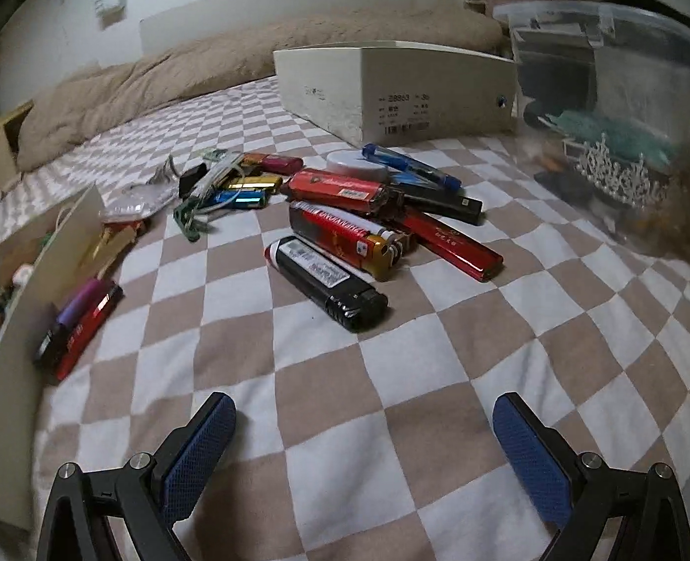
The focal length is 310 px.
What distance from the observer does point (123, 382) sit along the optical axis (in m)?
0.121

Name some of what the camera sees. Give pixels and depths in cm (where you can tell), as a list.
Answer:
- black lighter (328, 284): 14.9 cm
- clear plastic tub (625, 130)
- white shoebox (392, 90): 27.2 cm
- red lighter (347, 239): 16.9 cm

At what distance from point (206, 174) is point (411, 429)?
0.269 m

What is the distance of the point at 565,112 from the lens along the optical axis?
0.207 meters

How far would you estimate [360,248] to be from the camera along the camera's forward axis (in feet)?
0.537

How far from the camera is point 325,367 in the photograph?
123mm

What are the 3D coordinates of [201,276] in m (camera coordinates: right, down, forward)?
(-0.091, -0.004, 0.179)

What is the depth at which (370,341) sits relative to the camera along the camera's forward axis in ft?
0.432

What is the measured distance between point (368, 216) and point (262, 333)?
9.4cm

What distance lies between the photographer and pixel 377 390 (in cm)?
11.2

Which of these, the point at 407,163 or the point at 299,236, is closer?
the point at 299,236

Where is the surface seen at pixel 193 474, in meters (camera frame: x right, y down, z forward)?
(-0.046, 0.056, 0.069)

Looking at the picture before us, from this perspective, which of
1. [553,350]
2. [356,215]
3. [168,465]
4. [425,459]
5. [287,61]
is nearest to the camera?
[168,465]

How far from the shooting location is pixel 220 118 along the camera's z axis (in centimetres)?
48.7

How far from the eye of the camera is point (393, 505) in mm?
78

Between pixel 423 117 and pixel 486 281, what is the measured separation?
245 millimetres

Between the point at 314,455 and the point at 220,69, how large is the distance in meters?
1.031

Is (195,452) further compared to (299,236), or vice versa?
(299,236)
